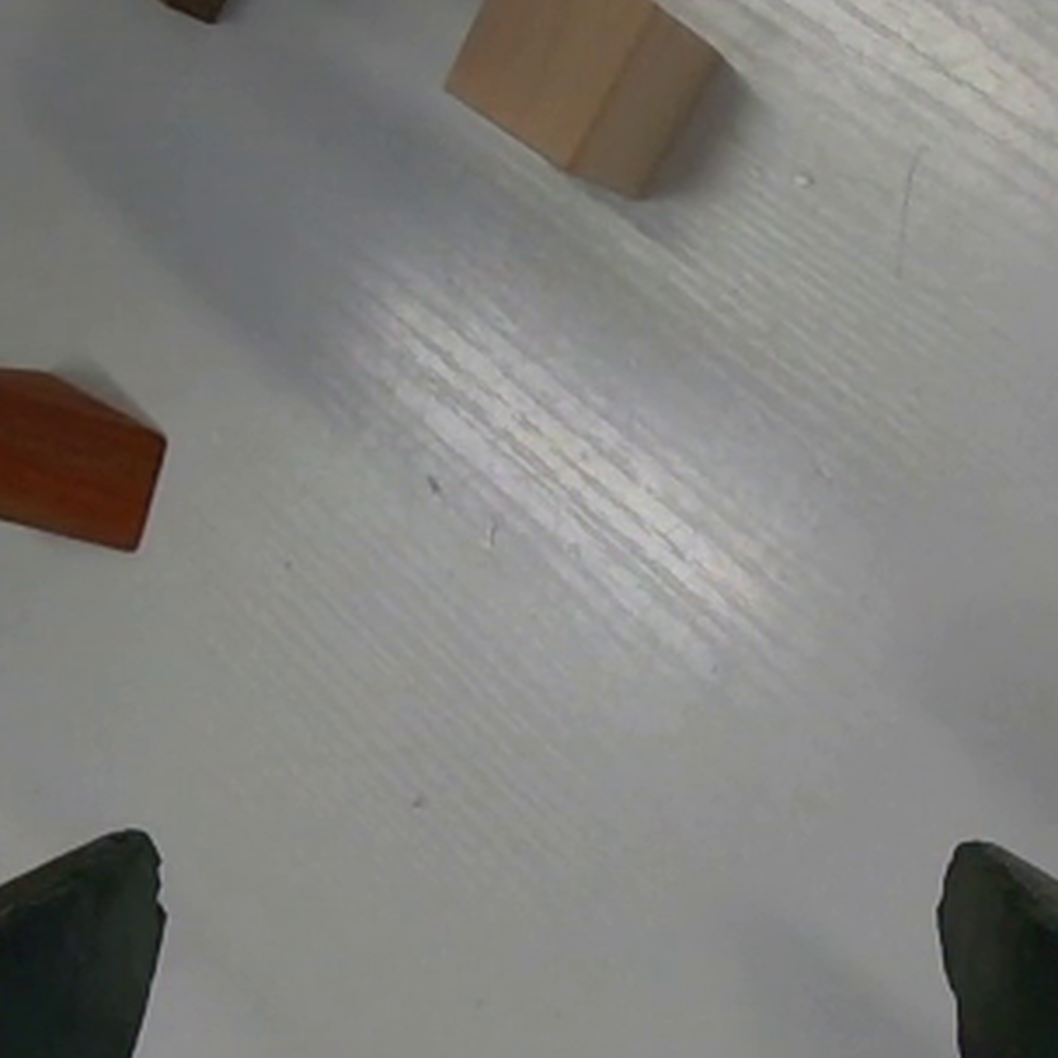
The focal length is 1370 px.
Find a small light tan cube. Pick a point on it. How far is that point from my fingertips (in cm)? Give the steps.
Where the fingertips would meet: pixel (546, 870), depth ≈ 14.9 cm
Small light tan cube: pixel (579, 64), depth ≈ 22.3 cm
Ahead = object depth - fingertip depth = 22.3 - 14.9 = 7.4 cm
Right of the fingertips ≈ 0.3 cm
Down from the fingertips ≈ -12.2 cm
Straight-line distance = √(ahead² + right² + down²) = √(7.4² + 0.3² + (-12.2)²) = 14.3 cm
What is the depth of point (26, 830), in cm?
35.0
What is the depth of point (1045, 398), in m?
0.227
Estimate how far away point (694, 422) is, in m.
0.254
